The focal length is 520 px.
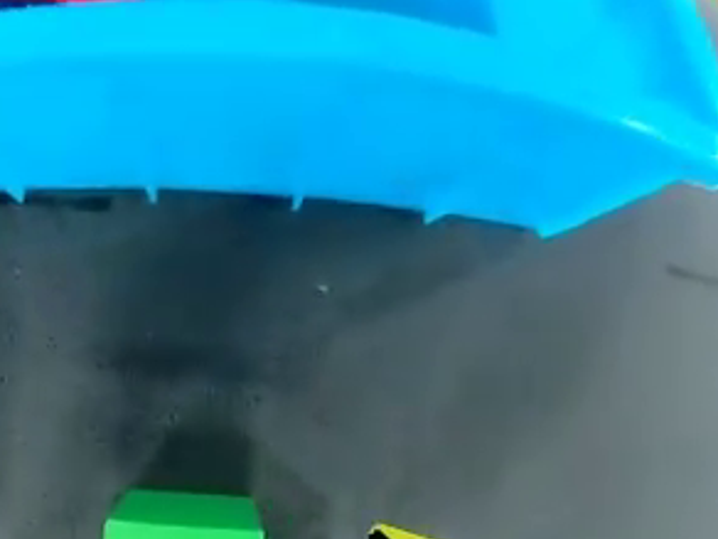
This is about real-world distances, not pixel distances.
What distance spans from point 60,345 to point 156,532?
0.053 metres

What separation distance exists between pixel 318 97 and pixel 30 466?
0.102m

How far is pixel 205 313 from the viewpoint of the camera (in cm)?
11.6

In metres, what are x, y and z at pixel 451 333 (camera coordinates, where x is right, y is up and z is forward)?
(0.024, -0.015, 0.131)

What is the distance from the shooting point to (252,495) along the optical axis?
11.0cm

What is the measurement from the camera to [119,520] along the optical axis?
0.077 meters

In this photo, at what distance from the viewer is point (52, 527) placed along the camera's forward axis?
95 mm

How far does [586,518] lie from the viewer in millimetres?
133

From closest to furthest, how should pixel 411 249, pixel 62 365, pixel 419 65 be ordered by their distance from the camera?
pixel 419 65
pixel 62 365
pixel 411 249

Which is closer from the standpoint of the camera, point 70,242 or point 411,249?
point 70,242

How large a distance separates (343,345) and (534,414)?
58mm

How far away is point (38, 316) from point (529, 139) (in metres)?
0.112

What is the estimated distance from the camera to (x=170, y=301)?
0.376 ft

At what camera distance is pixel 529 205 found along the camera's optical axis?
0.124 m

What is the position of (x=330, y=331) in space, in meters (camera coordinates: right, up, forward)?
(-0.007, -0.014, 0.123)

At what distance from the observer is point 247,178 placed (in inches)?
4.41

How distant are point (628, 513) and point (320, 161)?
5.43 inches

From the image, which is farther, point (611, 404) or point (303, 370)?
point (611, 404)

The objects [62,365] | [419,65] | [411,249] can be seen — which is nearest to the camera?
[419,65]

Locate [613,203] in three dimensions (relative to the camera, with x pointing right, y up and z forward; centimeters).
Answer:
(6.3, 1.8, 11.5)

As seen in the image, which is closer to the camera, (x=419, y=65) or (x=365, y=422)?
(x=419, y=65)

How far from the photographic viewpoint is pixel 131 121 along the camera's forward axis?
79 millimetres
